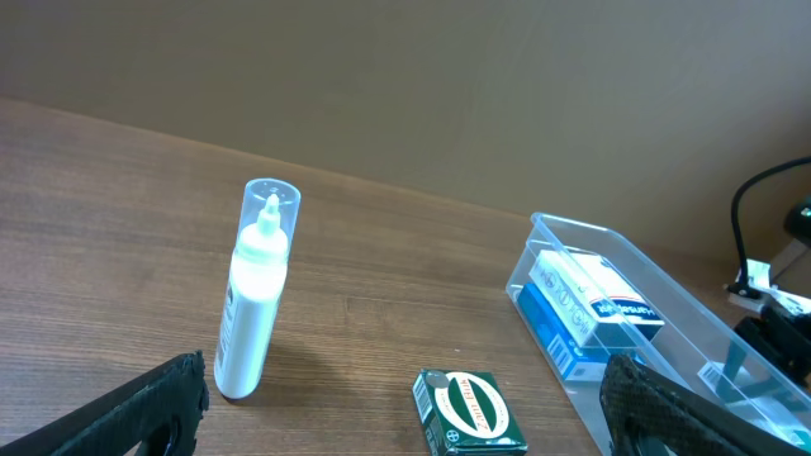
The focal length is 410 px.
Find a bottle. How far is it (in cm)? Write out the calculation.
Position in the image: (257, 274)
Opposite edges: (228, 284), (280, 294)
Span in pixels = sqrt((280 - 228)^2 + (294 - 284)^2) = 53 px
Actual span ≈ 2.8 cm
Depth = focal length * actual span / span in pixels = 410 * 2.8 / 53 = 21.7 cm
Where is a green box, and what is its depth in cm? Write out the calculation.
Position in the image: (465, 417)
Opposite edges: (418, 412), (511, 412)
Span in pixels = 511 - 418 = 93 px
Actual span ≈ 6.6 cm
Depth = focal length * actual span / span in pixels = 410 * 6.6 / 93 = 29.1 cm
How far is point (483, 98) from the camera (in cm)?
58.8
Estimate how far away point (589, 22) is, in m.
0.551
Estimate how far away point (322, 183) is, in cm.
57.2
